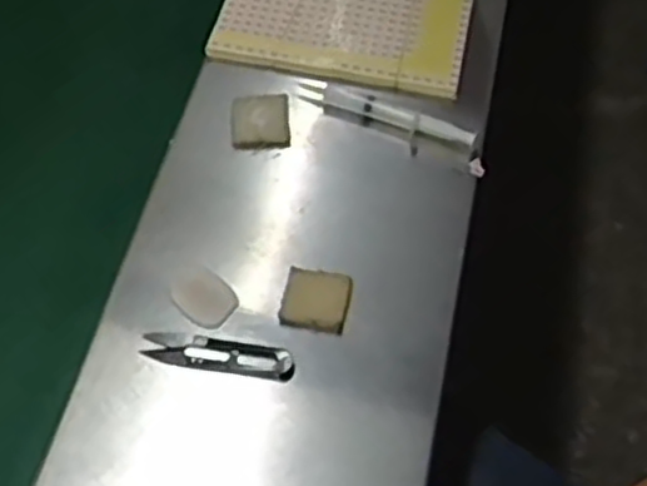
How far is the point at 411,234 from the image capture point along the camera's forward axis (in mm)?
651

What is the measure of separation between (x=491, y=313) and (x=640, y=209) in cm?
39.5

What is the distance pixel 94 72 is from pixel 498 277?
850 millimetres

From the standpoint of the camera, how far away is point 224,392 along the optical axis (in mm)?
584

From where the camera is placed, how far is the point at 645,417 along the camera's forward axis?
4.465 ft

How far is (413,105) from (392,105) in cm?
1.7

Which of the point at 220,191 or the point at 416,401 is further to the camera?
the point at 220,191

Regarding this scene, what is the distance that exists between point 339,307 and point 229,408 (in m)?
0.10

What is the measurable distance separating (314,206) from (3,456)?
0.28m

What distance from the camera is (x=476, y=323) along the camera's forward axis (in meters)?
1.35

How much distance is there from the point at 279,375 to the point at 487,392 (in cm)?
79.1

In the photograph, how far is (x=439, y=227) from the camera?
654 millimetres

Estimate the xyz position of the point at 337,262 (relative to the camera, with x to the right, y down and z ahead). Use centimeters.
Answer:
(1.0, 1.4, 63.4)

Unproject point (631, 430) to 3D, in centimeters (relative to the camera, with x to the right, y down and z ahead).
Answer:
(47.9, 29.1, 135.7)

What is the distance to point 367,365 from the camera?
597mm

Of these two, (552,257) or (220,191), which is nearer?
(220,191)

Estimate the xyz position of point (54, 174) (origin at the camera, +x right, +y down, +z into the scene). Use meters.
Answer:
(-0.215, -0.055, 0.705)

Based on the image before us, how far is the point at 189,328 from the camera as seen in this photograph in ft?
1.99

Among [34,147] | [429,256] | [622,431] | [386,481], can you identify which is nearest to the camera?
[386,481]

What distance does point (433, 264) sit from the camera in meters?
0.64

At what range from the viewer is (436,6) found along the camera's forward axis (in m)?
0.76

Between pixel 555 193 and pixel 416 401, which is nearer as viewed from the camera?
pixel 416 401

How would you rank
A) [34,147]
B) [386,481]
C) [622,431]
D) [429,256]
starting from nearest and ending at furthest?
[386,481] → [429,256] → [34,147] → [622,431]
